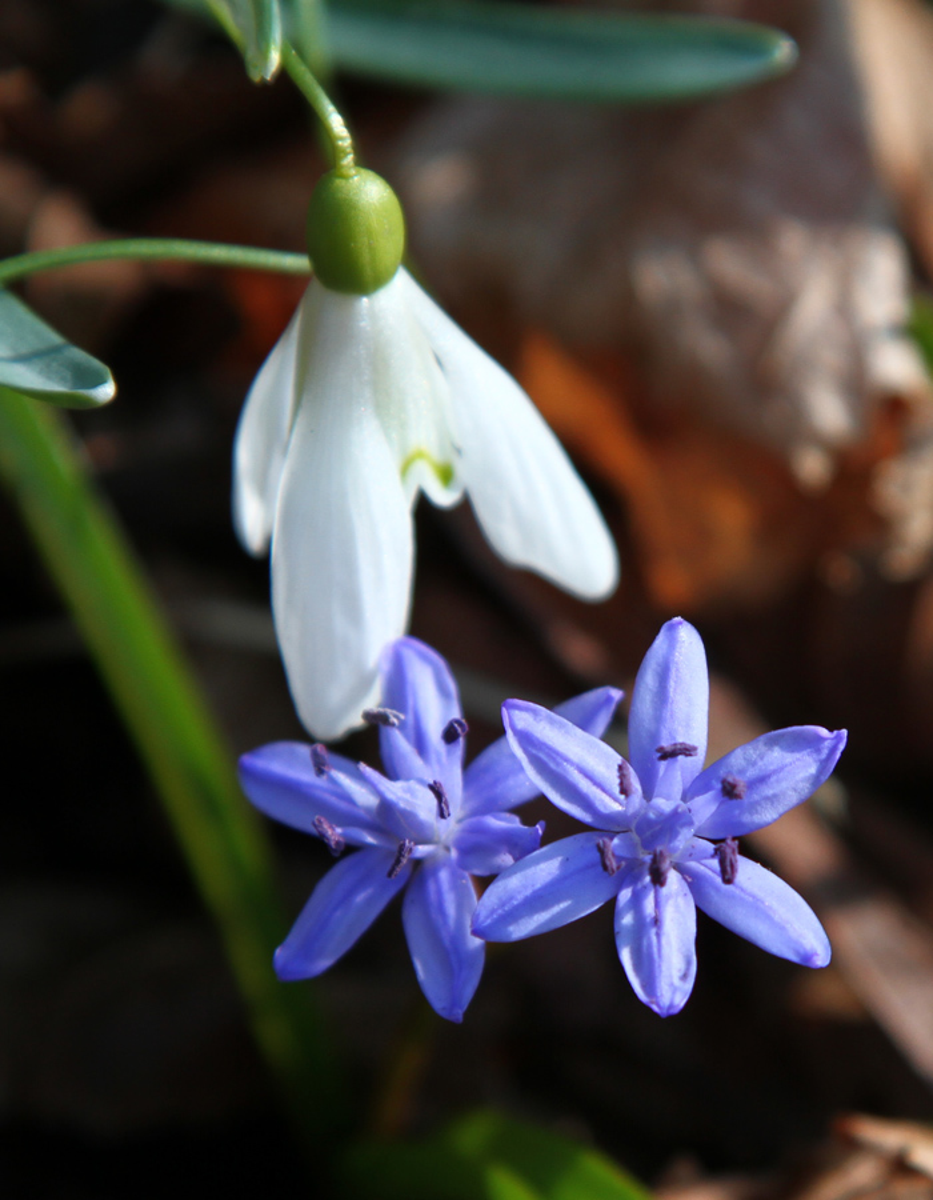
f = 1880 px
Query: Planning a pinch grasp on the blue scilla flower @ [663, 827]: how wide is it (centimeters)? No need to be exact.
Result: Close to 2 cm.
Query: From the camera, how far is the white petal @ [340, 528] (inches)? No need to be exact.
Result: It's roughly 5 in from the lens.
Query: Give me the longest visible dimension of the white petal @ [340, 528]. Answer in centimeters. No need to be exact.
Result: 3 cm.
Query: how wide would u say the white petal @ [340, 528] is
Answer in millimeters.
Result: Maybe 8 mm.
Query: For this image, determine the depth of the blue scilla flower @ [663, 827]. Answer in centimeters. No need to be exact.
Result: It's about 10 cm away.
